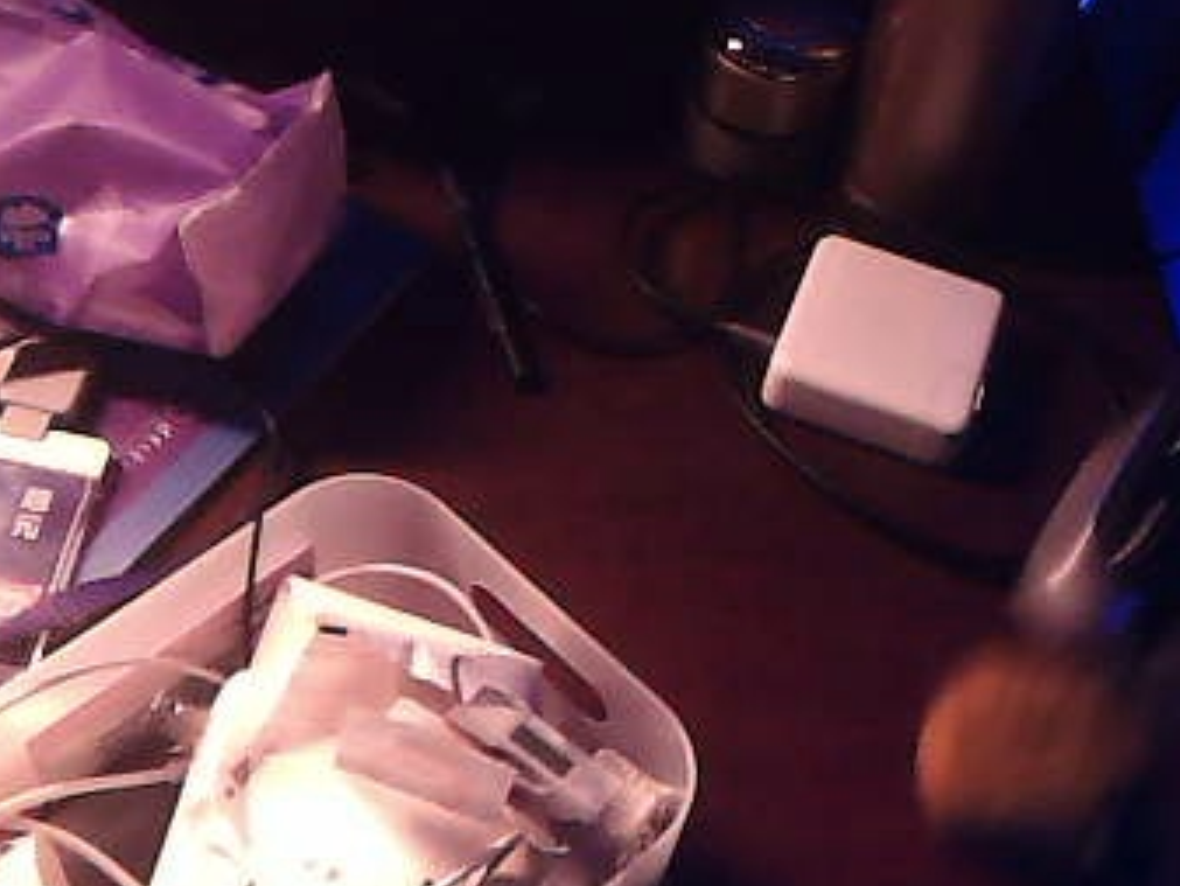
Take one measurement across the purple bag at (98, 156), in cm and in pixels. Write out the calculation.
Physical size ≈ 9.7 cm
Edge pixels: (39, 314), (141, 42)
Apparent size = √((141 − 39)² + (314 − 42)²) = 290 px
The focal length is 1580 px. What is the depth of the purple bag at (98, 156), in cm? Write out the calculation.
Distance from the camera = focal length × physical size ÷ apparent size = 1580 × 9.7 ÷ 290 = 52.8 cm
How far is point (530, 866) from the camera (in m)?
0.425
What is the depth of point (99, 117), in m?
0.518
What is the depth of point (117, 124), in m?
0.518
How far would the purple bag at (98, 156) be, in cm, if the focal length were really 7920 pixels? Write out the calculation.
Distance from the camera = focal length × physical size ÷ apparent size = 7920 × 9.7 ÷ 290 = 264.9 cm
